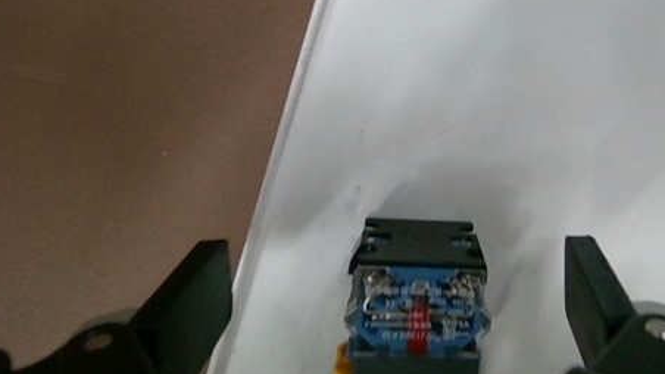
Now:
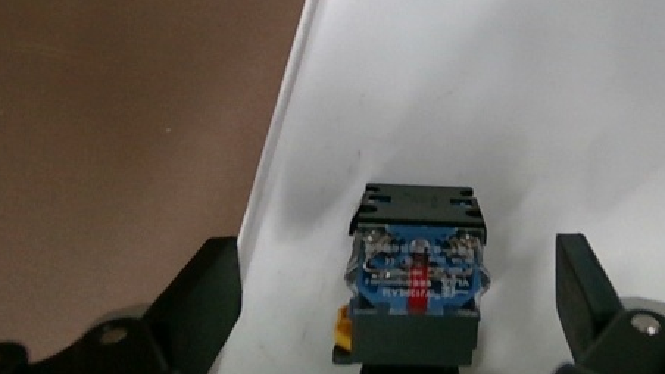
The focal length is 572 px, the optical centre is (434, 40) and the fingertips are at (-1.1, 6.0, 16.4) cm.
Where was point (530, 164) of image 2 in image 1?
[532, 190]
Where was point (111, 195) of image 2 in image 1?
[105, 219]
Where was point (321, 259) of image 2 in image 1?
[320, 294]
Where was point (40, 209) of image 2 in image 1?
[33, 234]
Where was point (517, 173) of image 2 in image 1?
[518, 202]
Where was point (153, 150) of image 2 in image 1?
[149, 174]
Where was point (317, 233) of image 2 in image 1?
[315, 268]
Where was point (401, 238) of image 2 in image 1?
[402, 280]
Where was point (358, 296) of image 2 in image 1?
[357, 338]
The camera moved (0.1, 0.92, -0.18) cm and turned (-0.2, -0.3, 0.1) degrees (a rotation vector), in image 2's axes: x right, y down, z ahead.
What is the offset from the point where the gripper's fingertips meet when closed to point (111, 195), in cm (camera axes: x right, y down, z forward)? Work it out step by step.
In image 1: (105, 219)
Lens distortion: small
With the camera's turn undone = (105, 219) rotated by (0.2, 0.3, -0.1) degrees = (110, 217)
Disparity in y = 217 - 195 = 22 px
Pixels from centre = 217 - 40 = 177 px
Depth = (focal length · move down - pixels from centre · move ahead) / disparity = (572 · 0.92 - 177 · (-0.18)) / 22 = (526.24 - (-31.86)) / 22 = 558.1 / 22 = 25.4 cm
Right of the camera ≈ -14.5 cm
Down from the camera ≈ 6.9 cm
From the fingertips = (right, down, depth) - fingertips = (-14.5, 6.9, 25.4) - (-1.1, 6.0, 16.4) = (-13.4, 0.9, 9.0) cm
Between the fingers? no
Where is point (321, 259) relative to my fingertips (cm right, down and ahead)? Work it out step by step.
In image 1: (320, 294)
Lens distortion: small
With the camera's turn undone = (320, 294) rotated by (0.2, 0.3, -0.1) degrees = (324, 292)
Disparity in y = 292 - 259 = 33 px
Pixels from centre = 292 - 40 = 252 px
Depth = (focal length · move down - pixels from centre · move ahead) / disparity = (572 · 0.92 - 252 · (-0.18)) / 33 = (526.24 - (-45.36)) / 33 = 571.6 / 33 = 17.3 cm
Right of the camera = (x - centre x) · depth / focal length = (321 - 434) · 17.3 / 572 = -3.4 cm
Down from the camera = (y - centre y) · depth / focal length = (259 - 40) · 17.3 / 572 = 6.6 cm
From the fingertips = (right, down, depth) - fingertips = (-3.4, 6.6, 17.3) - (-1.1, 6.0, 16.4) = (-2.3, 0.6, 0.9) cm
Between the fingers? maybe
